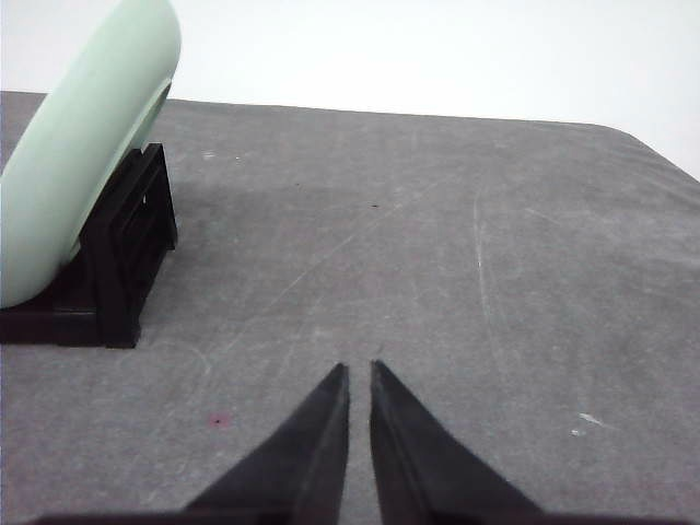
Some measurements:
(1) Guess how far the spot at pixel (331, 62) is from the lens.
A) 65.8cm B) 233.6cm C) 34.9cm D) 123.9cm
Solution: A
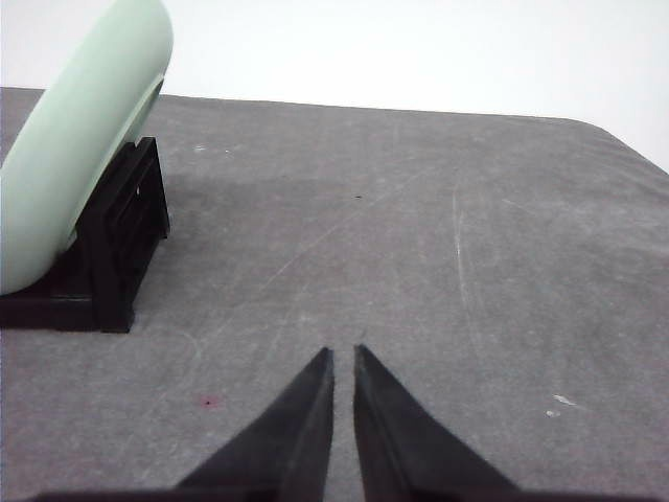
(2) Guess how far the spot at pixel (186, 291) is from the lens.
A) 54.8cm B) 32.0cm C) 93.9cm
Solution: B
